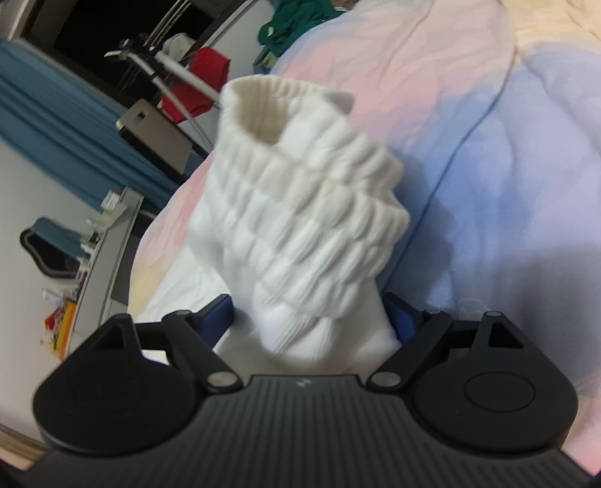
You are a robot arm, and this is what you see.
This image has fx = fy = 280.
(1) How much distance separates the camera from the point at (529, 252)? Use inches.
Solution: About 4.7 inches from the camera.
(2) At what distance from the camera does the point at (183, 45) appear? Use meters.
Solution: It's roughly 1.694 meters from the lens.
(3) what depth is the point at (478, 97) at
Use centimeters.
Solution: I'd estimate 19.9 centimeters.
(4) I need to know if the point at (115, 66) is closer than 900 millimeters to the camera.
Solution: No.
